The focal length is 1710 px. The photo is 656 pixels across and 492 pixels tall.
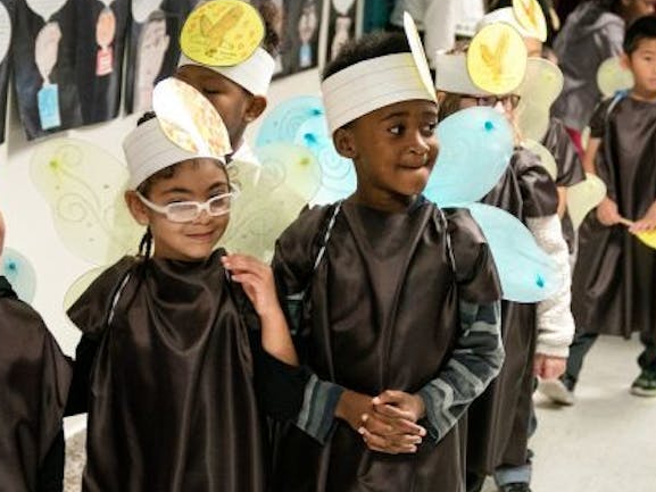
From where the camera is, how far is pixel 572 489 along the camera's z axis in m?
4.50

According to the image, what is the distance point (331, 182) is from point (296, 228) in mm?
202

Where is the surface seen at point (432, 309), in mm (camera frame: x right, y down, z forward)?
(167, 101, 2730)

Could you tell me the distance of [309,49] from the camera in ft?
20.3

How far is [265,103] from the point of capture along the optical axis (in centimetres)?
352

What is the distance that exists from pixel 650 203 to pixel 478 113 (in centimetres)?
211

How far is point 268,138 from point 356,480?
0.73 m

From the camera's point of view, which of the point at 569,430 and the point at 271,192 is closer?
the point at 271,192

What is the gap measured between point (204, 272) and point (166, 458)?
28 centimetres

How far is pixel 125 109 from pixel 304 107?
1.81 m

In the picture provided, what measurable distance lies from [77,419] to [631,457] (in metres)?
1.55

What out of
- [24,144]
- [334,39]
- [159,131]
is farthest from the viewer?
[334,39]

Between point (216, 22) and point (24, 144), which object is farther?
point (24, 144)

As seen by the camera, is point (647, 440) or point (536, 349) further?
point (647, 440)

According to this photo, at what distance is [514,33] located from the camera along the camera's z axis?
331cm

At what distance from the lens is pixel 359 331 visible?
8.83 feet

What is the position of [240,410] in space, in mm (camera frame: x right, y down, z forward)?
(-129, 243, 2555)

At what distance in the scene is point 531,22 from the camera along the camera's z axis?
382 centimetres

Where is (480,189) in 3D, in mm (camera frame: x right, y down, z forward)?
(270, -101, 3024)

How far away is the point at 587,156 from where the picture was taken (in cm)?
518

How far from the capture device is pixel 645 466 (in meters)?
4.74

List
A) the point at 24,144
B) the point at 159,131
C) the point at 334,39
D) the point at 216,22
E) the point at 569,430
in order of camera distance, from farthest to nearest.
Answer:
the point at 334,39 > the point at 569,430 > the point at 24,144 > the point at 216,22 > the point at 159,131

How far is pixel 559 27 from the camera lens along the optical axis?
811 cm
